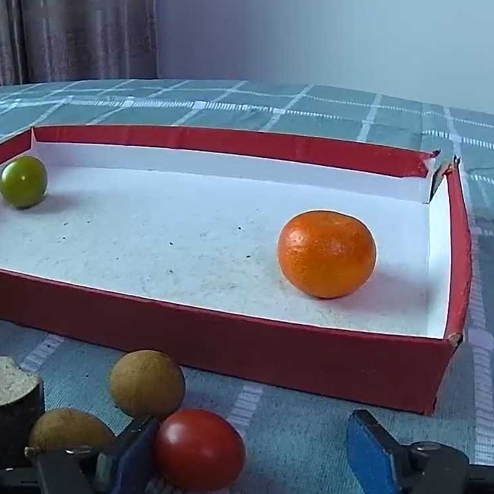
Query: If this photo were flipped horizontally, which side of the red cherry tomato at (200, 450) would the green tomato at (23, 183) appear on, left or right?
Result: right
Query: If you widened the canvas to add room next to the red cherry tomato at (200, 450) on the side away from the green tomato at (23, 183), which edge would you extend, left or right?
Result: right
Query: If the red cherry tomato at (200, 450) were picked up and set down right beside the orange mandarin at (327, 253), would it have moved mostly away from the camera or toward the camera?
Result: away from the camera
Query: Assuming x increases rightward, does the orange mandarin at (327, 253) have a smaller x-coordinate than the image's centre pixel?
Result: no
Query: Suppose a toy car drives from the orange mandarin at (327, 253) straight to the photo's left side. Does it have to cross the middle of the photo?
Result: yes
